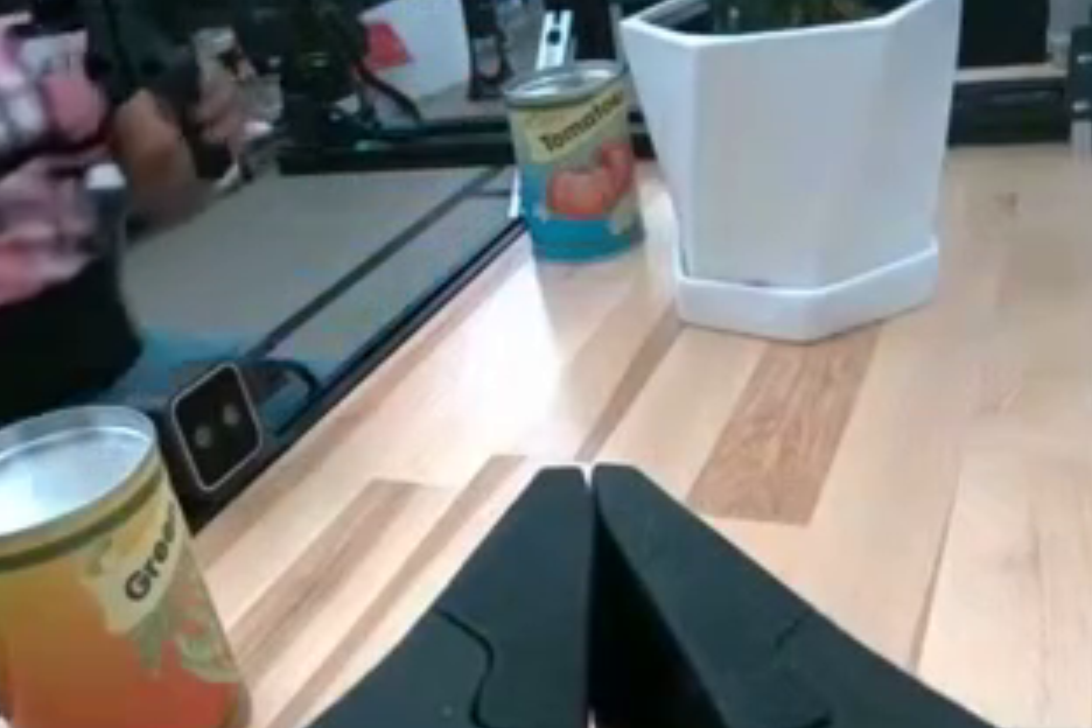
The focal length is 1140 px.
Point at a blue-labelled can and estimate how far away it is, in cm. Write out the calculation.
Location: (568, 103)
Edges: (519, 170), (630, 155)
Span in pixels = sqrt((630 - 519)^2 + (170 - 155)^2) = 112 px
Actual span: about 6.3 cm
Depth = focal length * actual span / span in pixels = 1140 * 6.3 / 112 = 64.1 cm
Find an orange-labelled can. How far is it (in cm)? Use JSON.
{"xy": [47, 516], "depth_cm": 29.5}
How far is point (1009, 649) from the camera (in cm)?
31.6
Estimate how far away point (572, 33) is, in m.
0.78
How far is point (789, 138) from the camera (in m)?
0.47
